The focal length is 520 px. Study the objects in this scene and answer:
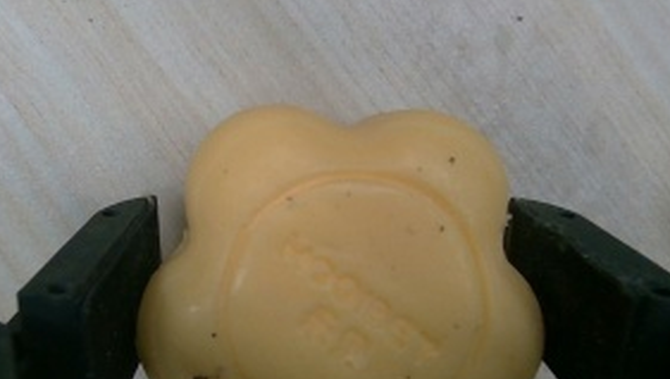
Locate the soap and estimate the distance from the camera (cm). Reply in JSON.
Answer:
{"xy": [342, 299], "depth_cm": 6.7}

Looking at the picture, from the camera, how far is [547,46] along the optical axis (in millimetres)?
116

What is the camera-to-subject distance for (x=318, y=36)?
10.8cm

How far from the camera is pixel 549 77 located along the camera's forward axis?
0.12 meters

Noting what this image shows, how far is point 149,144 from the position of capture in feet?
0.34

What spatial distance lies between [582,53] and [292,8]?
0.06 metres

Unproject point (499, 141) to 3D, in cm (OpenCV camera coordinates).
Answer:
(3.5, -1.0, 11.5)

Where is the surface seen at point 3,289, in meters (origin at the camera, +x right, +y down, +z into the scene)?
(-0.068, 0.021, 0.100)

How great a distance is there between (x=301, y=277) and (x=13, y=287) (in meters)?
0.07

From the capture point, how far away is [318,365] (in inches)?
2.59

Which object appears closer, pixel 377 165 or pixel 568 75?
pixel 377 165

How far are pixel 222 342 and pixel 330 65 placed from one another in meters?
0.06

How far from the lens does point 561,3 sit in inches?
4.56

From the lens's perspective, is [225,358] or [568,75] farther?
[568,75]

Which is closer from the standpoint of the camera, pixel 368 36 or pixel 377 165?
pixel 377 165

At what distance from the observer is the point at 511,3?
11.4cm

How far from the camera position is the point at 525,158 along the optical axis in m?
0.12

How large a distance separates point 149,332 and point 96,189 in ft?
0.15
